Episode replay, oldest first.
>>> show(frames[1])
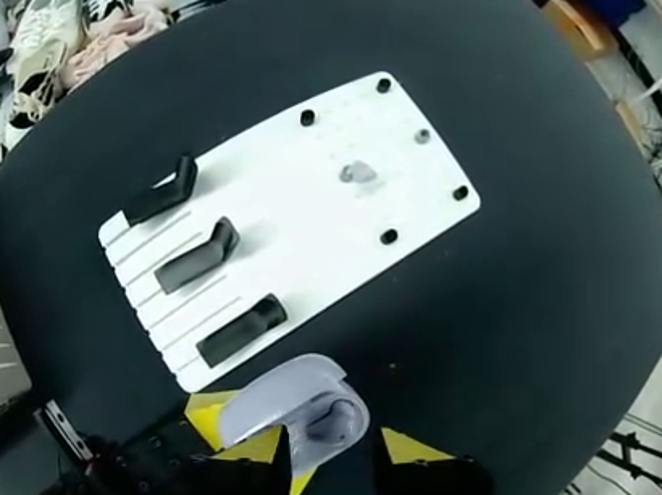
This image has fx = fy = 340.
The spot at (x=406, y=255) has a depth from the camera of 27.8 cm.
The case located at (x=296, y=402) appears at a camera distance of 9.6 cm.
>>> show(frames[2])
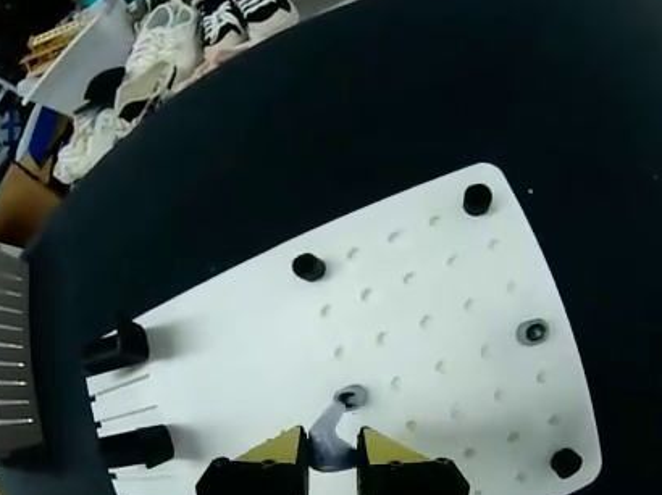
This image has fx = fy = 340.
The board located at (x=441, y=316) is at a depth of 13.5 cm.
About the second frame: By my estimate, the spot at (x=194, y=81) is 25.3 cm from the camera.
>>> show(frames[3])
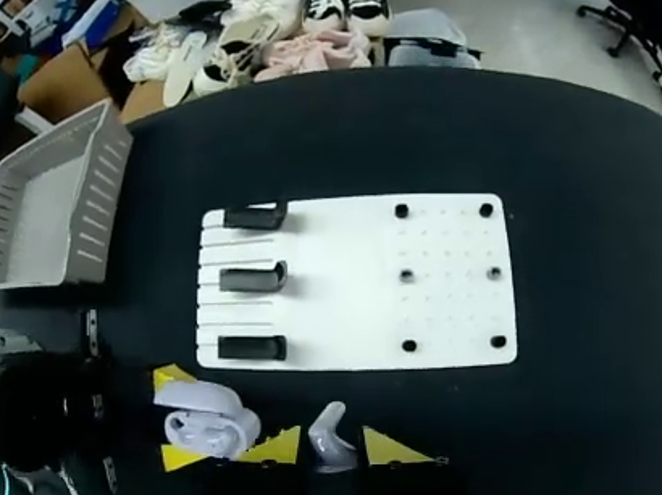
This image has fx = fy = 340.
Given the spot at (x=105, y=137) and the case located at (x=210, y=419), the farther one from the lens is the spot at (x=105, y=137).
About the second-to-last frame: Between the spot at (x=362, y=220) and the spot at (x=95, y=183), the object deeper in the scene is the spot at (x=95, y=183).
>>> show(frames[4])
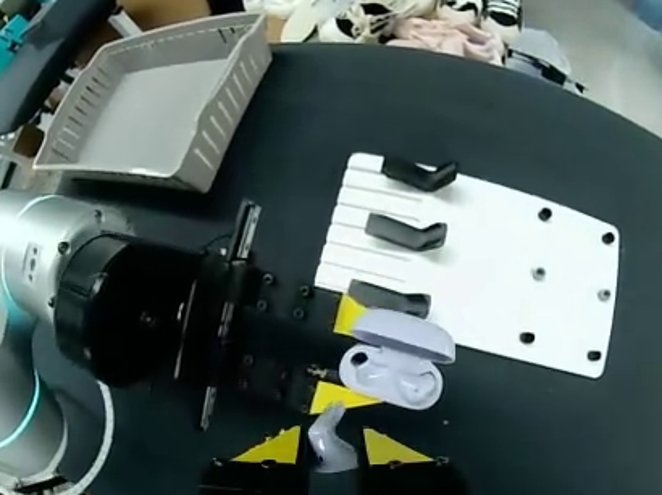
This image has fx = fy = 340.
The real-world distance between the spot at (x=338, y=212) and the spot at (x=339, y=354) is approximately 18.3 cm.
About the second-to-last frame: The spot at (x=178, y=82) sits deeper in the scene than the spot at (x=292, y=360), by 45.0 cm.
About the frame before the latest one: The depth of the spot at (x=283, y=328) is 29.8 cm.
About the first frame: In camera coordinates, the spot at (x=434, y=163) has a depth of 28.8 cm.
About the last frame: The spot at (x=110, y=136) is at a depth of 45.0 cm.
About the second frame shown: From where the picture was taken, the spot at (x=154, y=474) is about 15.7 cm away.
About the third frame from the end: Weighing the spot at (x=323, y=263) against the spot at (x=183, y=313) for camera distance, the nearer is the spot at (x=323, y=263).
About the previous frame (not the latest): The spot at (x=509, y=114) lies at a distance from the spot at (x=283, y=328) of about 33.9 cm.
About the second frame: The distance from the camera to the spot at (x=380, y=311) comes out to 14.3 cm.
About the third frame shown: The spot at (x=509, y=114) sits 33.4 cm from the camera.
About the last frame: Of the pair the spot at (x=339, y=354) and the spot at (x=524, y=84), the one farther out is the spot at (x=524, y=84).
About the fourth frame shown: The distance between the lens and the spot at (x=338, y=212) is 32.6 cm.
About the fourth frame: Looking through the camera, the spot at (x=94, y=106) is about 45.5 cm away.
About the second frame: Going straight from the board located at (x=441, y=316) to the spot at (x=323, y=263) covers 5.6 cm.
